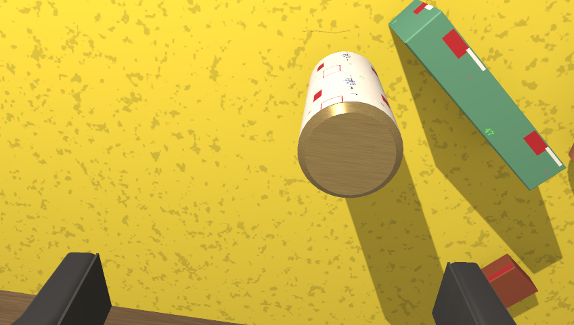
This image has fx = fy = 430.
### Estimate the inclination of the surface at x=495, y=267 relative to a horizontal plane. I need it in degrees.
90

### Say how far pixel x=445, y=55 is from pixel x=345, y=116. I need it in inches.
3

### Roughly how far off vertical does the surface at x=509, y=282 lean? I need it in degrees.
90

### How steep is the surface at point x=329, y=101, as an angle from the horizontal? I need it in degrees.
90

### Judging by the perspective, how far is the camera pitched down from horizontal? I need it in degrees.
64

